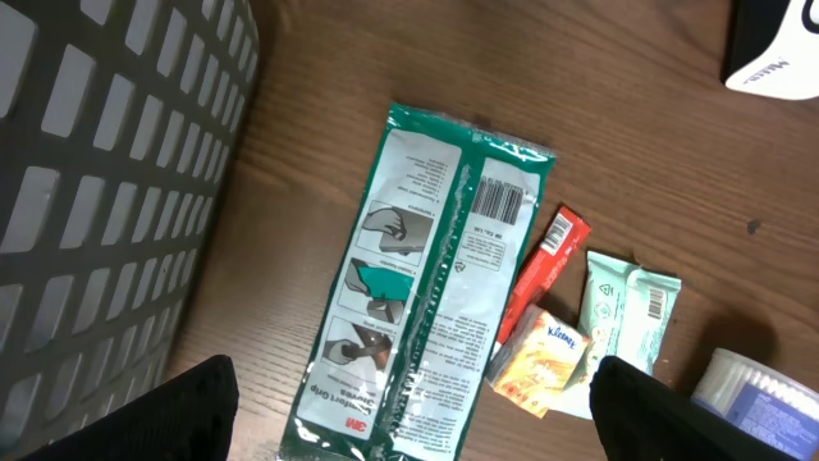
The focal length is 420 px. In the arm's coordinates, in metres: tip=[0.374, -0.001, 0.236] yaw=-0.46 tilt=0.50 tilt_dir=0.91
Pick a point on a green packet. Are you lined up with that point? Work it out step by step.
Green packet: pixel (385, 401)
Where the gripper would land: (379, 284)
Offset right in the picture ≈ 0.005 m
Offset up in the picture ≈ -0.090 m
Picture right, in the arm's axes = (cos(yaw), sin(yaw)) = (cos(-0.46), sin(-0.46)) = (0.896, -0.444)
Picture up, in the arm's axes = (-sin(yaw), cos(yaw)) = (0.444, 0.896)
Move = offset right × picture right + offset up × picture up = 0.005 × (0.896, -0.444) + (-0.090) × (0.444, 0.896) = (-0.035, -0.083) m
Goal = tip + move = (0.374, -0.001) + (-0.035, -0.083) = (0.339, -0.084) m
Distance to move = √((-0.035)² + (-0.083)²) = 0.090 m
Lined up (within 0.02 m)? 0.090 ≥ 0.02, so no
